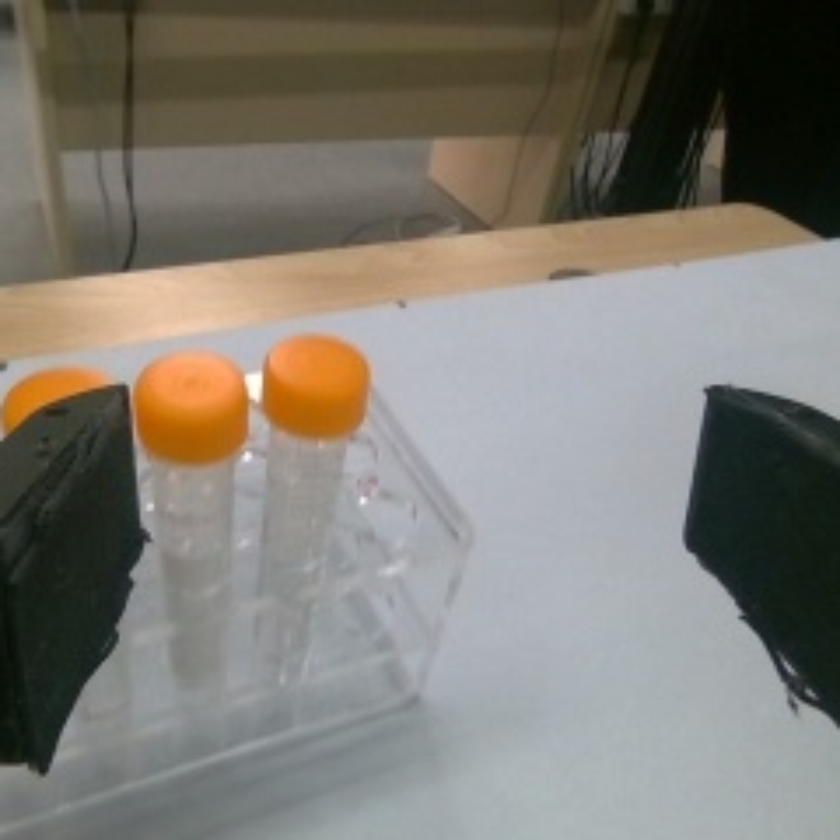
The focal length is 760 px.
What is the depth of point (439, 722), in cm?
22.3
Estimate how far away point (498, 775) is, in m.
0.213
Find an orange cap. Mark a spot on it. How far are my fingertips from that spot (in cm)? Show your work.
Where the fingertips would meet: pixel (399, 470), depth ≈ 11.4 cm
Orange cap: pixel (190, 386), depth ≈ 14.0 cm
Forward = object depth - fingertip depth = 14.0 - 11.4 = 2.6 cm
Right of the fingertips ≈ -3.6 cm
Down from the fingertips ≈ -1.4 cm
Distance = sqrt(forward^2 + right^2 + down^2) = sqrt(2.6^2 + (-3.6)^2 + (-1.4)^2) = 4.7 cm
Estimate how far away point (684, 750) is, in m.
0.223
